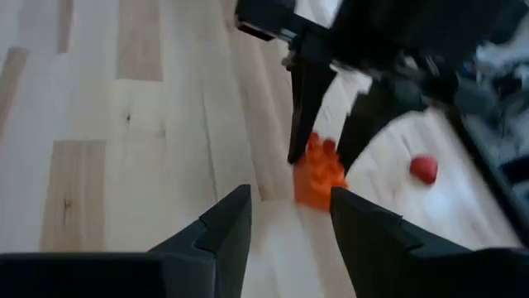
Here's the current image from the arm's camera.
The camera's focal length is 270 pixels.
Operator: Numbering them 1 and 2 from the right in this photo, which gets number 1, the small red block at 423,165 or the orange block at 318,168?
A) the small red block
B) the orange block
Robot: A) the small red block
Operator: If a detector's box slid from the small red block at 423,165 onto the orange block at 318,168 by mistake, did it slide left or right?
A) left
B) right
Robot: A) left
